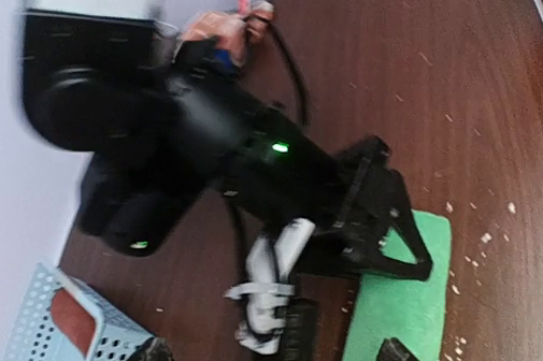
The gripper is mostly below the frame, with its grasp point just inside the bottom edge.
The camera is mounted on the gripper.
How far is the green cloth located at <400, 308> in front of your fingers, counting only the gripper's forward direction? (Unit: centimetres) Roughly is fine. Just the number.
9
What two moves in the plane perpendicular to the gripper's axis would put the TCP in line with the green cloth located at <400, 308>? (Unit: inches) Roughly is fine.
right: 3, down: 3
